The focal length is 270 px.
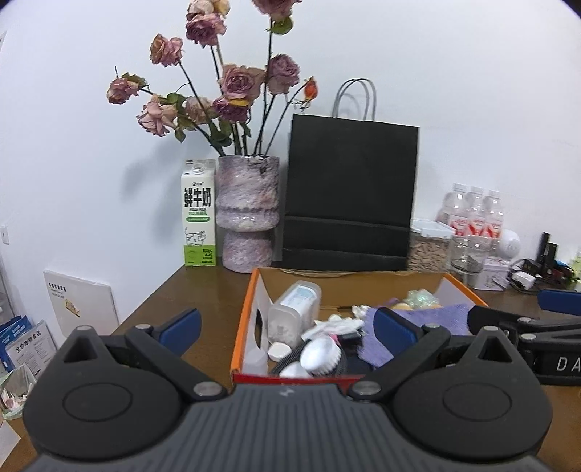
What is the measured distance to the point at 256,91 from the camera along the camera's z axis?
395mm

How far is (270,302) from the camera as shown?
1.371 ft

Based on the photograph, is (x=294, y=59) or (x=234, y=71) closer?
(x=234, y=71)

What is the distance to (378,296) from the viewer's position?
42.4 centimetres

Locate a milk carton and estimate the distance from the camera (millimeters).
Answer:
[198, 214], 553 millimeters

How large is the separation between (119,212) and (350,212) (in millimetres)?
632

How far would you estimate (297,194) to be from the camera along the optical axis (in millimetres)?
513

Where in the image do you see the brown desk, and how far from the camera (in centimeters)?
(203, 287), 49.5 centimeters

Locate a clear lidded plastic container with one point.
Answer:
(294, 312)

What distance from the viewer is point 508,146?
523mm

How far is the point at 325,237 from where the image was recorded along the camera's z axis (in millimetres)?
530

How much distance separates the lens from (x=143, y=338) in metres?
0.08

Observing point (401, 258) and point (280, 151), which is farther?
point (280, 151)

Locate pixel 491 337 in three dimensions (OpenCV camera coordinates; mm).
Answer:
(75, 35, 75)

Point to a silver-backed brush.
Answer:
(321, 354)

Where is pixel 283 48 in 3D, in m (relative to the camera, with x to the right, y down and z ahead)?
(-0.011, -0.461, 0.521)

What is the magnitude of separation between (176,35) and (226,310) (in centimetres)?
69.8

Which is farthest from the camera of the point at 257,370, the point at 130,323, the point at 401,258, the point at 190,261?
the point at 190,261

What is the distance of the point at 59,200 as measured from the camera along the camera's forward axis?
2.245 feet

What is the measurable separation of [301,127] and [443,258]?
0.41 metres

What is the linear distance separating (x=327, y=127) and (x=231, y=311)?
37.4cm

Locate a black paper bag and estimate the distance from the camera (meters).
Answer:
[350, 196], 0.506 meters
